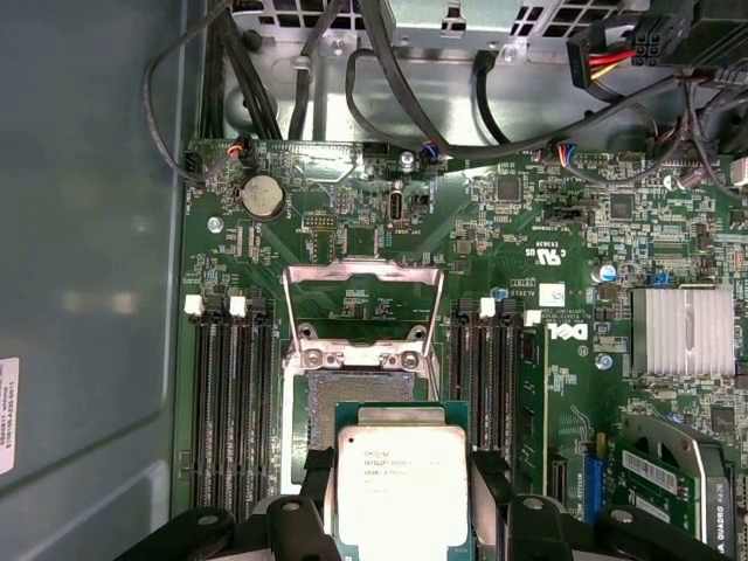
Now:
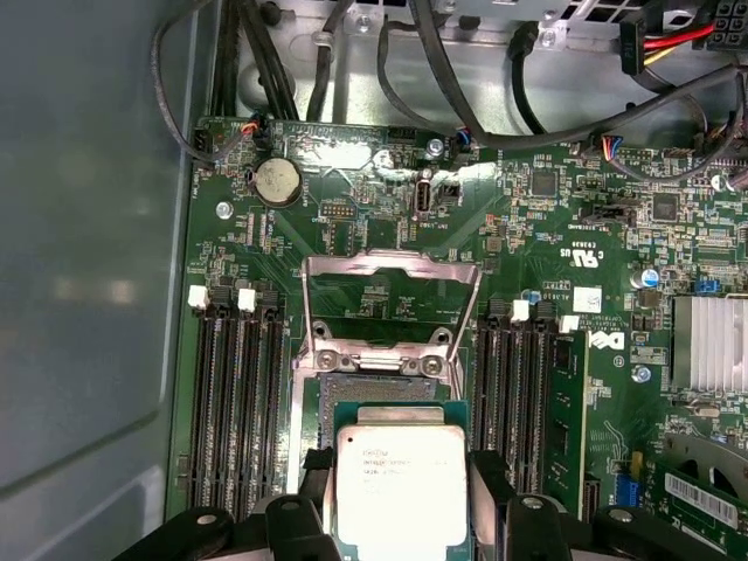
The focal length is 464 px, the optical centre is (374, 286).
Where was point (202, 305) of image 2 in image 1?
[198, 312]
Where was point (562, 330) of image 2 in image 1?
[526, 323]
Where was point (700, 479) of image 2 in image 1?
[650, 454]
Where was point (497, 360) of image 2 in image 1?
[470, 353]
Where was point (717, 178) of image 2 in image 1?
[668, 178]
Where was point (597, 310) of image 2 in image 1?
[561, 304]
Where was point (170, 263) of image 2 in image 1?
[167, 275]
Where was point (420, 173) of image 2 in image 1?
[393, 184]
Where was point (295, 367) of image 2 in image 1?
[284, 366]
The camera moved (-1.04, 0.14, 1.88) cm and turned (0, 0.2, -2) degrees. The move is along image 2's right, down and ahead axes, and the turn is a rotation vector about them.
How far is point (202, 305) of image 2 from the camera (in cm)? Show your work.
Same point in image 1: (198, 312)
Lens distortion: small
Without the rotation = (198, 312) rotated by (0, -0.2, 2) degrees = (195, 306)
Disparity in x = 195 − 202 = -7 px, too small to triangulate
Depth ≈ 19.3 cm
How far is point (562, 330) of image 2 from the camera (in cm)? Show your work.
Same point in image 1: (526, 323)
Lens distortion: small
Without the rotation = (526, 323) rotated by (0, -0.2, 2) degrees = (523, 328)
Disparity in x = 523 − 562 = -39 px
Pixels from centre = 523 − 374 = 149 px
Depth = (focal length × move right − pixels from centre × move ahead) ÷ disparity = (464 × (-1.04) − 149 × 1.88) ÷ (-39) = (-482.56 − 280.12) ÷ (-39) = -762.68 ÷ (-39) = 19.6 cm
